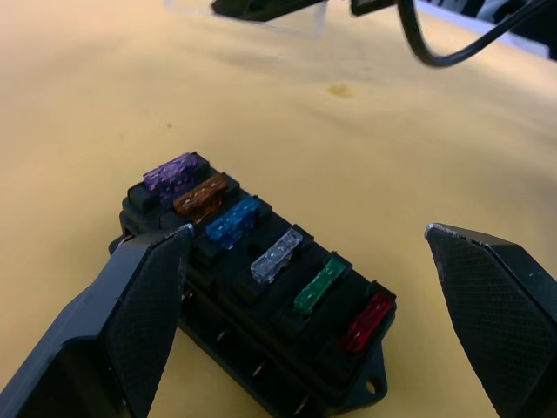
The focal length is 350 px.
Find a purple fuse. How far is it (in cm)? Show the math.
Pixel: (169, 178)
Edge pixels: (148, 190), (195, 167)
Size in pixels = sqrt((195 - 148)^2 + (190 - 167)^2) = 52 px
Real size: about 2.0 cm
Depth = focal length * real size / size in pixels = 350 * 2.0 / 52 = 13.5 cm
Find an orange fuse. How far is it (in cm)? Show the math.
Pixel: (204, 199)
Edge pixels: (180, 215), (227, 185)
Size in pixels = sqrt((227 - 180)^2 + (215 - 185)^2) = 56 px
Real size: about 2.0 cm
Depth = focal length * real size / size in pixels = 350 * 2.0 / 56 = 12.5 cm
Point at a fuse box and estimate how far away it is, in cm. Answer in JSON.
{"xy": [277, 306], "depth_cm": 10.3}
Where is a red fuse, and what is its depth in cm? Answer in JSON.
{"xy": [368, 320], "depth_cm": 10.3}
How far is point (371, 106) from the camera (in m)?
0.244
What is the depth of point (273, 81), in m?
0.241
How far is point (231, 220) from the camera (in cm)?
11.4
